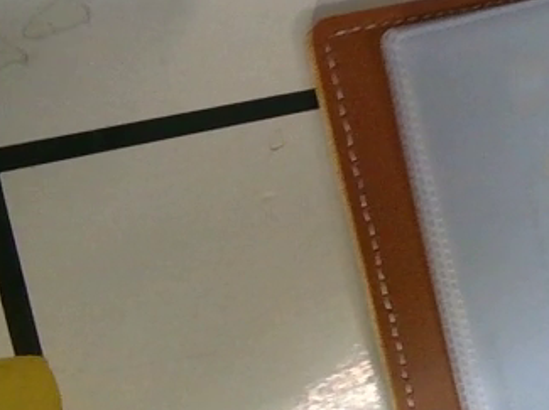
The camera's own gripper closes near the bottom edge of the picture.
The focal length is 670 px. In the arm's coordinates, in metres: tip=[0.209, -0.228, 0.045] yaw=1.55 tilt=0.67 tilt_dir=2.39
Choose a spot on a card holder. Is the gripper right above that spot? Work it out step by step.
Card holder: pixel (364, 247)
Where the gripper would land: (295, 332)
Offset right in the image ≈ 0.013 m
Offset up in the image ≈ 0.016 m
Image right, in the arm's axes = (cos(yaw), sin(yaw)) = (cos(1.55), sin(1.55)) = (0.021, 1.000)
Image up, in the arm's axes = (-sin(yaw), cos(yaw)) = (-1.000, 0.021)
Move = offset right · image right + offset up · image up = 0.013 · (0.021, 1.000) + 0.016 · (-1.000, 0.021) = (-0.016, 0.013) m
Goal = tip + move = (0.209, -0.228) + (-0.016, 0.013) = (0.193, -0.215) m
Length of the move = √((-0.016)² + 0.013²) = 0.021 m
Lined up (within 0.02 m)? 0.021 ≥ 0.02, so no
